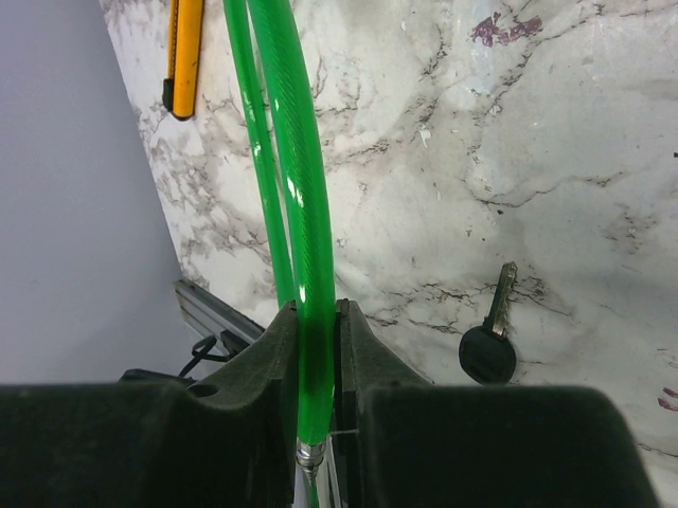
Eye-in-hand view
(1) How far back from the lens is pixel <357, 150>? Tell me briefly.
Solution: 0.218 metres from the camera.
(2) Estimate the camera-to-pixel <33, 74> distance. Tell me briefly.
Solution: 0.510 metres.
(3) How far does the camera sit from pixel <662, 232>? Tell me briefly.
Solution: 0.123 metres, roughly.
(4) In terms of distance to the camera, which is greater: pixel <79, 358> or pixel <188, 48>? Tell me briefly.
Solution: I think pixel <79, 358>.
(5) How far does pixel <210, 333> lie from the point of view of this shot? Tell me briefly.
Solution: Looks like 0.579 metres.
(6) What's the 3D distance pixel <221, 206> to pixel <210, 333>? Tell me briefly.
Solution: Estimated: 0.249 metres.
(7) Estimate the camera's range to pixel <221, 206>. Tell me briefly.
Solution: That's 0.397 metres.
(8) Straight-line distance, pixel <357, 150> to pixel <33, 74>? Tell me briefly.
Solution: Around 0.518 metres.
